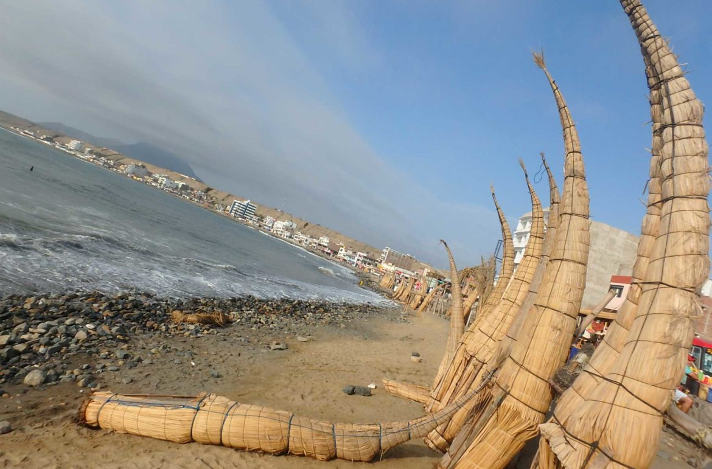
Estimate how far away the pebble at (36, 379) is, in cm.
540.6
